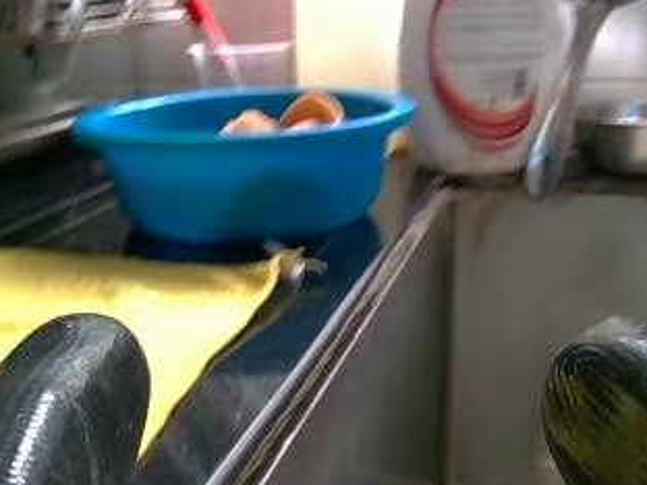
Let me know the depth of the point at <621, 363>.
Approx. 90 mm.
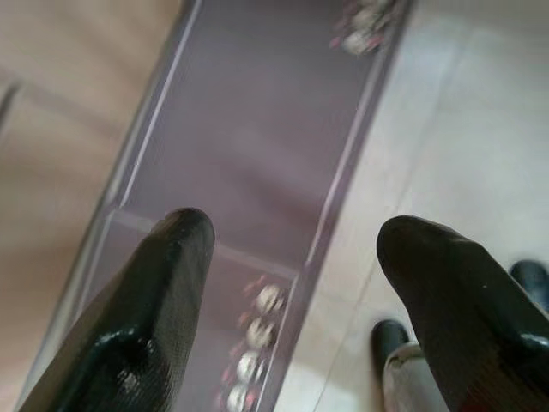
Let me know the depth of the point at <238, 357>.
Approx. 657 mm.
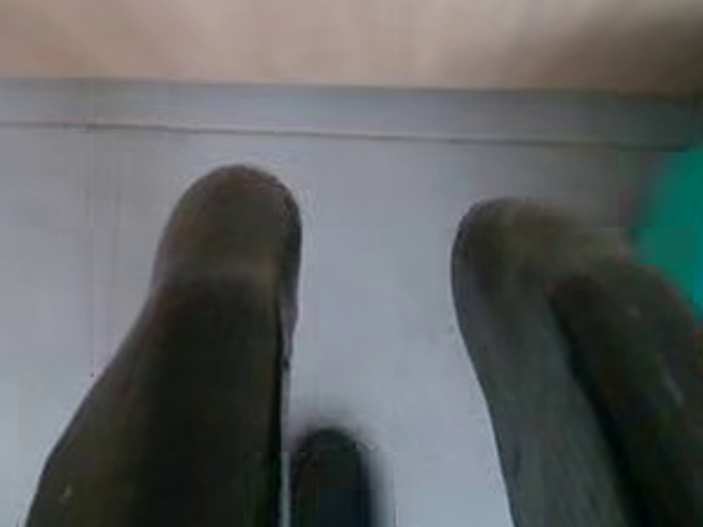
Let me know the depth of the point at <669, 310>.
Approx. 72 mm.
